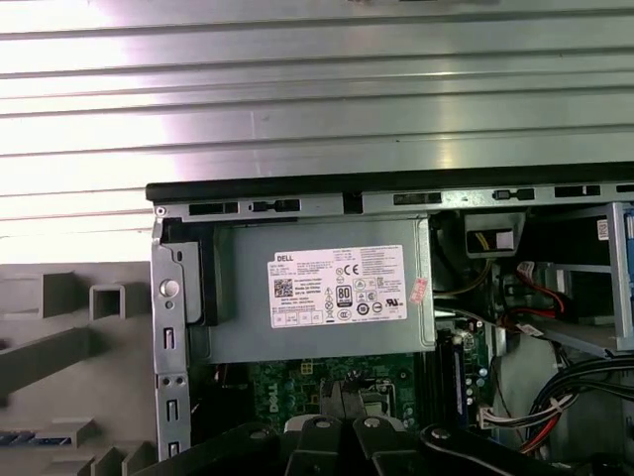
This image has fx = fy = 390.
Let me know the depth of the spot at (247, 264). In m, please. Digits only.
0.222
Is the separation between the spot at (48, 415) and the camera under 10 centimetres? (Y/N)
N
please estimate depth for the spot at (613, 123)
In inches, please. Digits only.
15.4
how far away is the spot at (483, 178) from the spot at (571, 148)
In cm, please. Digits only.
24.7
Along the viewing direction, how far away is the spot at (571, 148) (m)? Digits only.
0.391
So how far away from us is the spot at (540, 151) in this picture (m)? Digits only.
0.391
